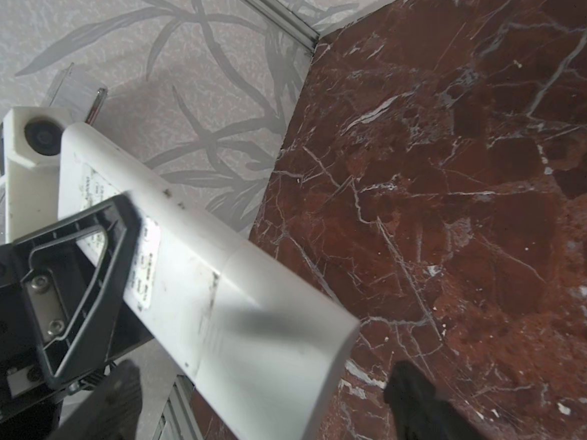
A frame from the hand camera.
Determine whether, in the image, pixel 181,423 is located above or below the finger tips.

Pixel 181,423 appears below the finger tips in the image.

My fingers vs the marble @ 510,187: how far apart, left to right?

Looks like 8.7 in right.

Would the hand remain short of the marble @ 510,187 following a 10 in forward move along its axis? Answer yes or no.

No

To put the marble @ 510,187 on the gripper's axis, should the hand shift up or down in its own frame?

Move down.

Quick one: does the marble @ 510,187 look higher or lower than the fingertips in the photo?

In the photo, the marble @ 510,187 appears higher than the fingertips.

